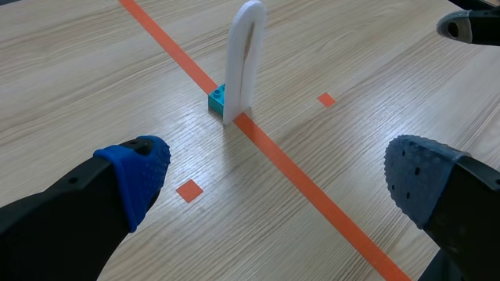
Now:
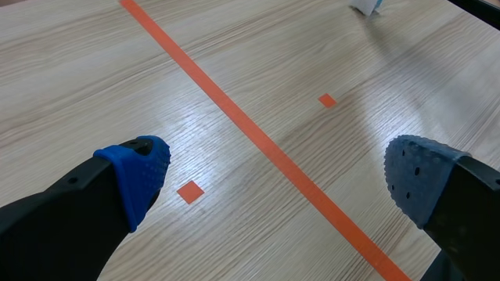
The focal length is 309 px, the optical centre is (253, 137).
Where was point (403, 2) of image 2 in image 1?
[402, 1]
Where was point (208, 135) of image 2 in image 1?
[207, 133]
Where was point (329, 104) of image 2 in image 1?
[329, 103]
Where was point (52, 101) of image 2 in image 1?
[51, 100]
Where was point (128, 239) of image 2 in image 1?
[128, 238]
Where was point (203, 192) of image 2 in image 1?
[202, 191]
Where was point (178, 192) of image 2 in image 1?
[177, 191]
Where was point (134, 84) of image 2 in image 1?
[134, 83]
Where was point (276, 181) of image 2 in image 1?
[275, 180]
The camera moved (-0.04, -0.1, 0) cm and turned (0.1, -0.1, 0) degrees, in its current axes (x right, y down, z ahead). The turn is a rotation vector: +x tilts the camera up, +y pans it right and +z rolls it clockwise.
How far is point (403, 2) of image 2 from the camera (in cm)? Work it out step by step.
Match in image 1: (402, 1)
Lens distortion: small
Without the rotation = (402, 1) rotated by (-0.1, 0.1, 0) degrees = (403, 2)
Parallax in x = 403 - 403 = 0 px, too small to triangulate
Depth by eye ~ 56.5 cm
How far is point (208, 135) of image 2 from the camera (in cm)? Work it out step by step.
Match in image 1: (207, 133)
Lens distortion: small
Without the rotation = (207, 133) rotated by (-0.1, 0.1, 0) degrees = (208, 134)
Parallax in y = 134 - 135 = -1 px, too small to triangulate
Depth by eye ~ 35.1 cm
